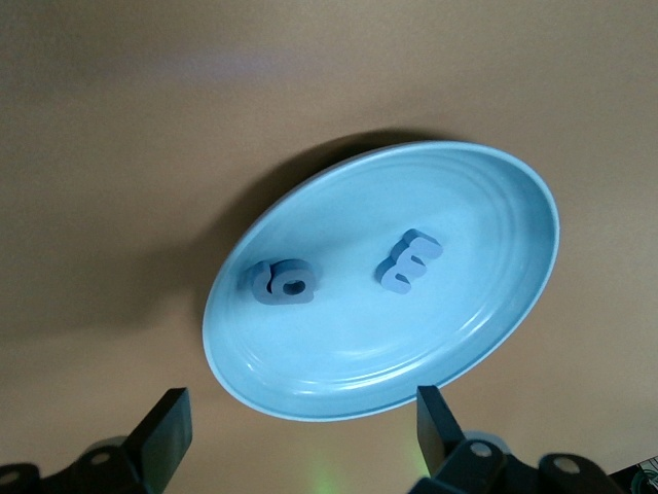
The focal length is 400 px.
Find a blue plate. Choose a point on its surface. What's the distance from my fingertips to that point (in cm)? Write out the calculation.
Where the fingertips would meet: pixel (305, 393), depth ≈ 16.4 cm
Blue plate: pixel (348, 354), depth ≈ 25.4 cm
Forward = object depth - fingertip depth = 25.4 - 16.4 = 9.0 cm
Right of the fingertips ≈ 2.1 cm
Down from the fingertips ≈ 0.8 cm
Distance = √(forward² + right² + down²) = √(9.0² + 2.1² + 0.8²) = 9.3 cm
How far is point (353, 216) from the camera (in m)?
0.19
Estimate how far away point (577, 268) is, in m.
0.28
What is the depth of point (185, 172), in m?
0.16
